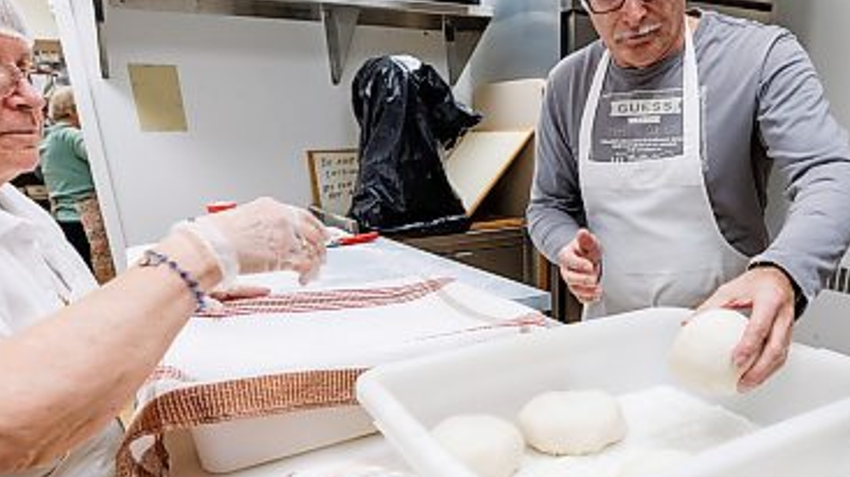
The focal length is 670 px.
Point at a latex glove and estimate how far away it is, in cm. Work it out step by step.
Position in the image: (262, 239)
Edge pixels: (184, 225), (325, 244)
Size in the image = √((325 − 184)² + (244 − 225)²) = 142 px
Actual size ≈ 15.6 cm
Depth = focal length × actual size / size in the image = 670 × 15.6 / 142 = 73.6 cm
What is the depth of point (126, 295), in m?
0.607
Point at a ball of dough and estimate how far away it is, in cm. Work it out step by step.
Position in the image: (573, 422)
Edge pixels: (519, 422), (624, 420)
Size in the image = √((624 − 519)² + (422 − 420)²) = 105 px
Actual size ≈ 11.0 cm
Depth = focal length × actual size / size in the image = 670 × 11.0 / 105 = 70.2 cm
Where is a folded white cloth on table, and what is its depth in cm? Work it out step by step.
Position in the image: (299, 357)
Edge pixels: (128, 427), (536, 311)
Size in the image = √((536 − 128)² + (427 − 311)²) = 424 px
Actual size ≈ 55.5 cm
Depth = focal length × actual size / size in the image = 670 × 55.5 / 424 = 87.7 cm
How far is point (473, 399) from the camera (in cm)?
74.3
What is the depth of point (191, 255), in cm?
65.2
